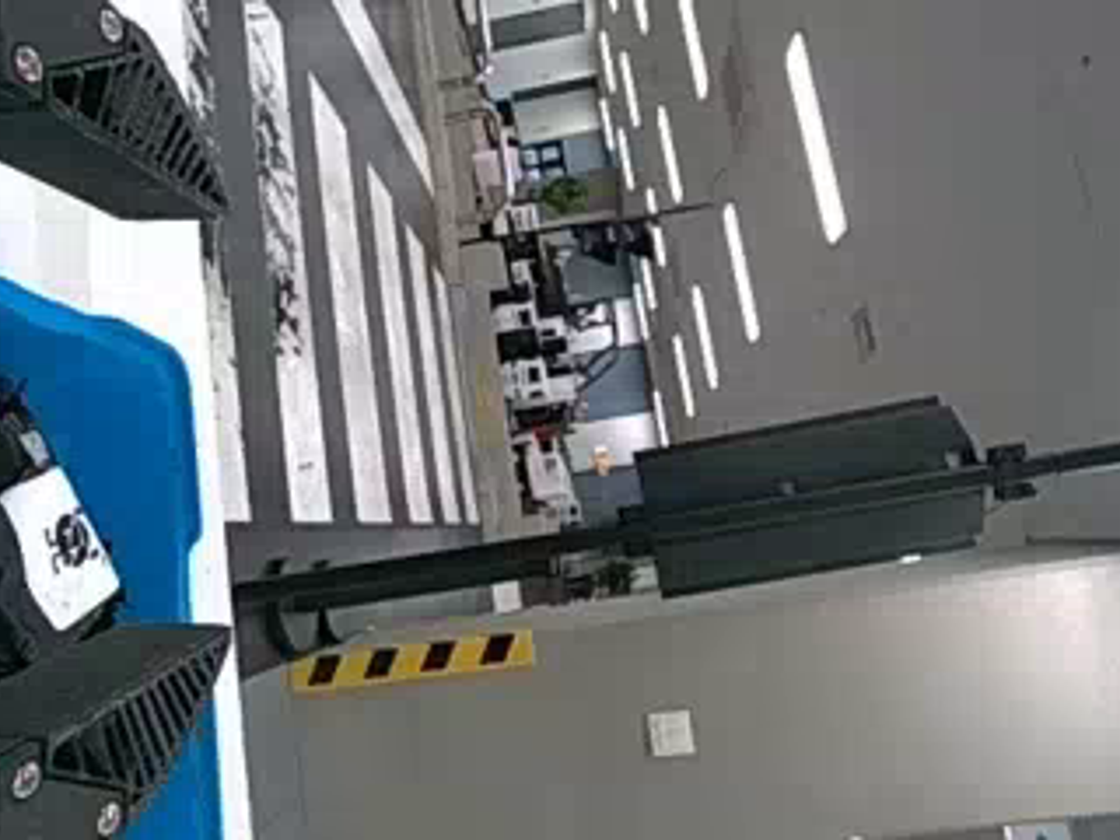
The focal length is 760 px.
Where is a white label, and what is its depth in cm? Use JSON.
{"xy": [64, 558], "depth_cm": 34.4}
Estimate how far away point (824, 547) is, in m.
1.683
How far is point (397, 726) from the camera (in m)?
2.376
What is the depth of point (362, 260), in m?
4.152
